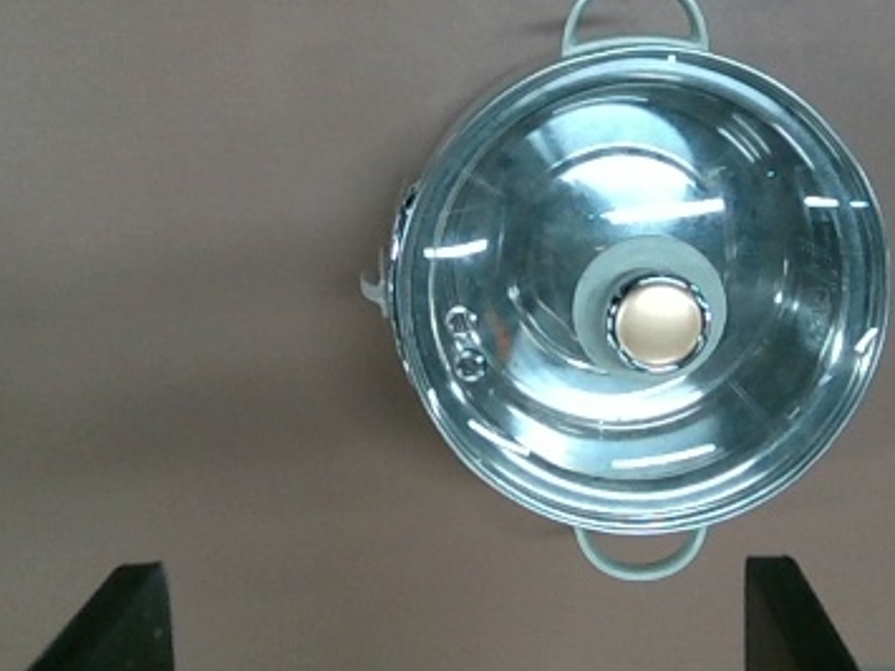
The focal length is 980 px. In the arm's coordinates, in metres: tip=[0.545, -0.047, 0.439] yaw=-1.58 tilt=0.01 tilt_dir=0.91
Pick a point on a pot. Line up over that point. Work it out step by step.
Pot: at (631, 291)
Where the gripper would land: (503, 250)
Gap right in the picture ~ 0.059 m
Gap up in the picture ~ -0.001 m
Picture right, in the arm's axes = (cos(yaw), sin(yaw)) = (cos(-1.58), sin(-1.58)) = (-0.009, -1.000)
Picture up, in the arm's axes = (-sin(yaw), cos(yaw)) = (1.000, -0.009)
Move = gap right * picture right + gap up * picture up = 0.059 * (-0.009, -1.000) + (-0.001) * (1.000, -0.009) = (-0.002, -0.059) m
New position = tip + move = (0.545, -0.047) + (-0.002, -0.059) = (0.543, -0.106) m
Length of the move = sqrt((-0.002)**2 + (-0.059)**2) = 0.059 m
Lined up before the move (within 0.02 m)? 0.059 >= 0.02, so no
